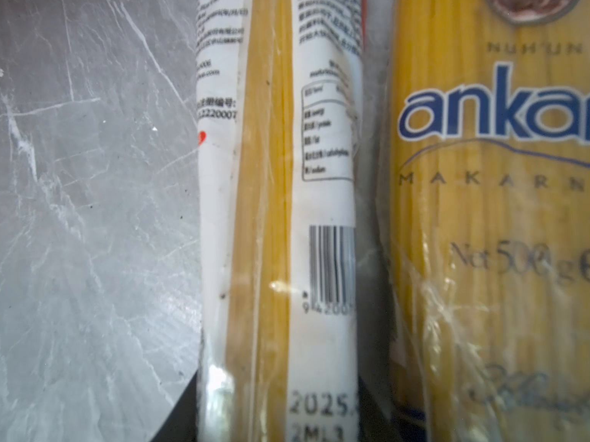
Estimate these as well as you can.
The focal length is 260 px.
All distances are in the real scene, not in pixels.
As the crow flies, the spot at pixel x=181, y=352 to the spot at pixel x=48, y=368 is 8.5 centimetres.
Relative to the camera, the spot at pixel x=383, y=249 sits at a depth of 11.7 centimetres.
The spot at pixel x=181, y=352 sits 13.1 centimetres from the camera.
